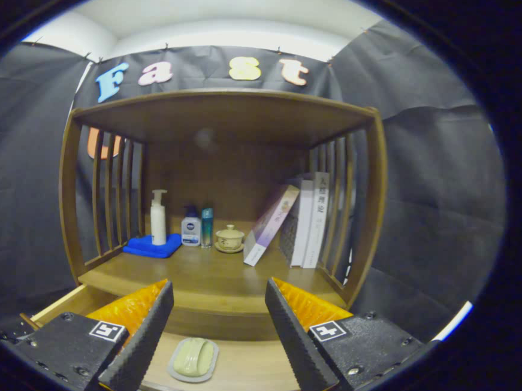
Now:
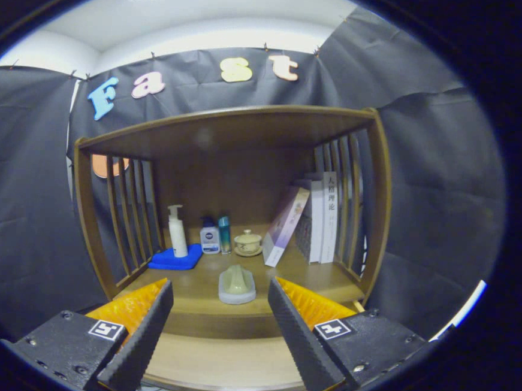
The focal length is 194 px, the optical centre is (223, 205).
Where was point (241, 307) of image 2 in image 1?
[217, 304]
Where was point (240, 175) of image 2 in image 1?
[231, 169]
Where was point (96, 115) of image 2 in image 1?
[100, 98]
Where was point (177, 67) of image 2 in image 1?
[187, 60]
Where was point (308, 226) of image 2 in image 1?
[294, 227]
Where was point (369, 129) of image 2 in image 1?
[368, 129]
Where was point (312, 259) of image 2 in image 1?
[294, 262]
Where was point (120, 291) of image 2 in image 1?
[87, 271]
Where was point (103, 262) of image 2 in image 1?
[76, 238]
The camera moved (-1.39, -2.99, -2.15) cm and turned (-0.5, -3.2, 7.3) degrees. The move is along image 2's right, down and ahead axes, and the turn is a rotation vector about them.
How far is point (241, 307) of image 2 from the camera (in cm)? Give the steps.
Same point in image 1: (217, 304)
Lens distortion: too large to triangulate
Depth by eye ~ 31.9 cm
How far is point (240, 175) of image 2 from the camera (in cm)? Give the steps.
Same point in image 1: (231, 169)
Lens distortion: too large to triangulate
Depth by eye ~ 61.1 cm
